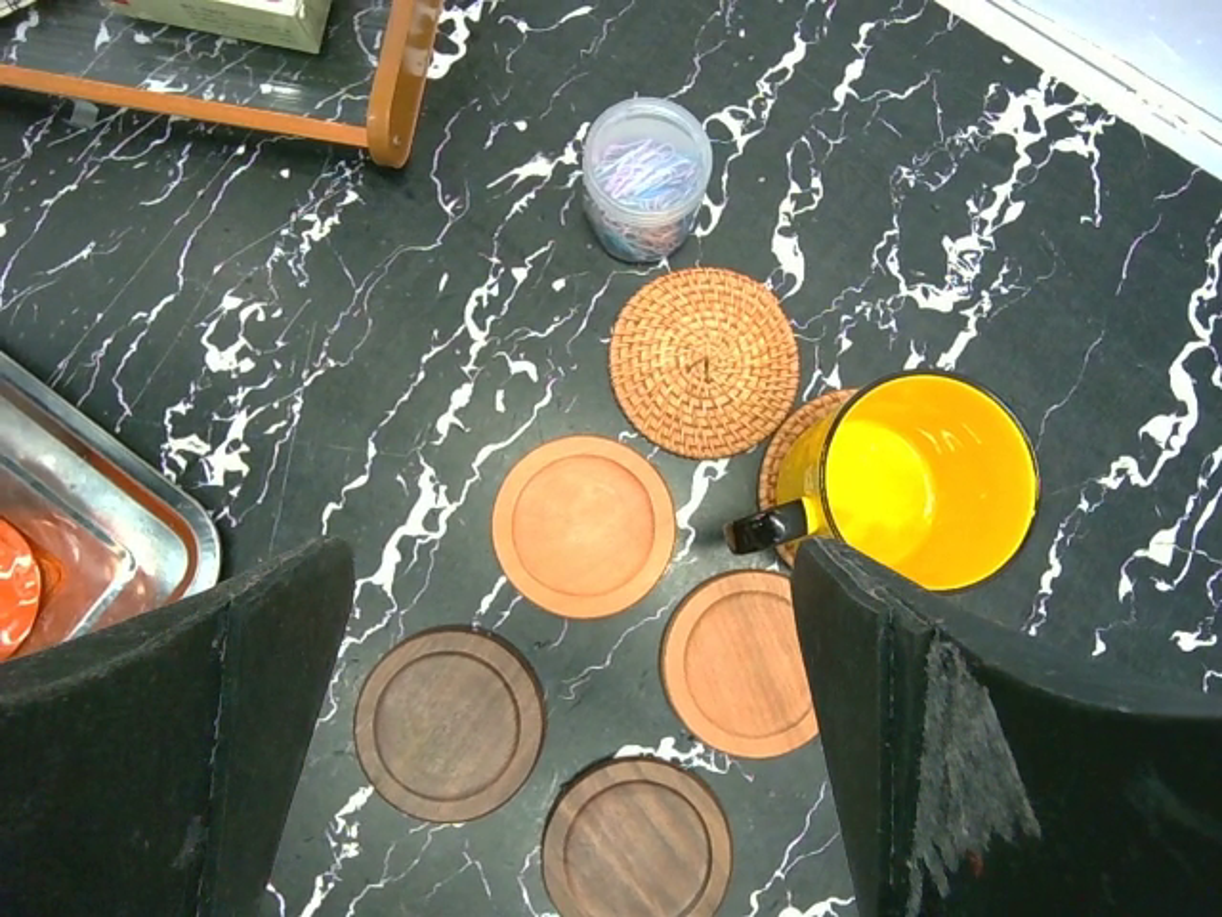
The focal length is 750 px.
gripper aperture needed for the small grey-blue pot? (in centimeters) About 5.7 cm
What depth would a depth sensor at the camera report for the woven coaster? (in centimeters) About 38.1 cm
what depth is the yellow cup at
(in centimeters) About 36.7 cm
